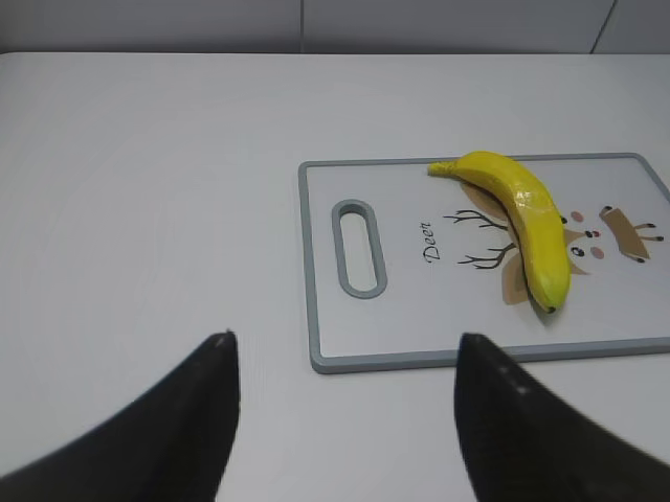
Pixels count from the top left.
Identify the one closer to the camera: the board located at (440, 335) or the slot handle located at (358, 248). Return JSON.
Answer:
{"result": "board"}
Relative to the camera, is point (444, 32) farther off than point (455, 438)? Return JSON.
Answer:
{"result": true}
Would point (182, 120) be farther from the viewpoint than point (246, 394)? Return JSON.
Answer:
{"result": true}
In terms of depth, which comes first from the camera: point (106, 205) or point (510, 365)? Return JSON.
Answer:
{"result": "point (510, 365)"}
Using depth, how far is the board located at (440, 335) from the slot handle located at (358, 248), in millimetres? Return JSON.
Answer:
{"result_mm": 107}
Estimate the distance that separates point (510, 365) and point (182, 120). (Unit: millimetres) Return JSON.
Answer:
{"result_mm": 537}
